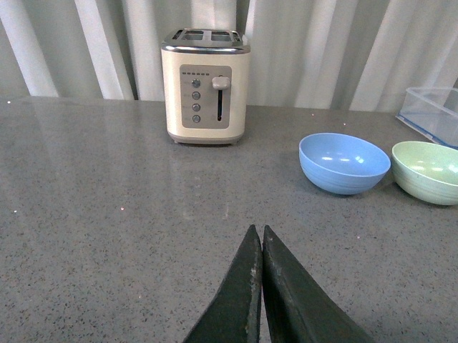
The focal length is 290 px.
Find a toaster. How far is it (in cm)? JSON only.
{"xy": [205, 62], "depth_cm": 45.9}
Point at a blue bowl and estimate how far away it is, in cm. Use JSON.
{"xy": [342, 163], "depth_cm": 48.9}
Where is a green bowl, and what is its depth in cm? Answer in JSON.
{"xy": [425, 167], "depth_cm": 48.4}
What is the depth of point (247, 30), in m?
0.662
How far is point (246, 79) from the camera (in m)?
0.489
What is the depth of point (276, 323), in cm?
7.7
